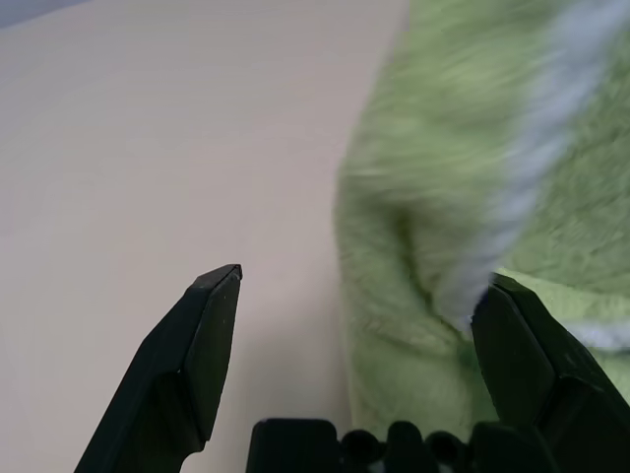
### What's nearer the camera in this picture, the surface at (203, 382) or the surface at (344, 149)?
the surface at (203, 382)

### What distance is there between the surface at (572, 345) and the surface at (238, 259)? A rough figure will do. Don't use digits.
twenty-two centimetres

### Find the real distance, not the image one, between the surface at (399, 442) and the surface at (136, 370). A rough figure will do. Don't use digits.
five centimetres

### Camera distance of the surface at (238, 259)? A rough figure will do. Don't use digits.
twenty-seven centimetres

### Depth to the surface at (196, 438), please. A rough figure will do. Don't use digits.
nine centimetres

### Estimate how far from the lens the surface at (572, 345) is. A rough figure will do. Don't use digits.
eight centimetres

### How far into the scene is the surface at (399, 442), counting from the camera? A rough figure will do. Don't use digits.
six centimetres

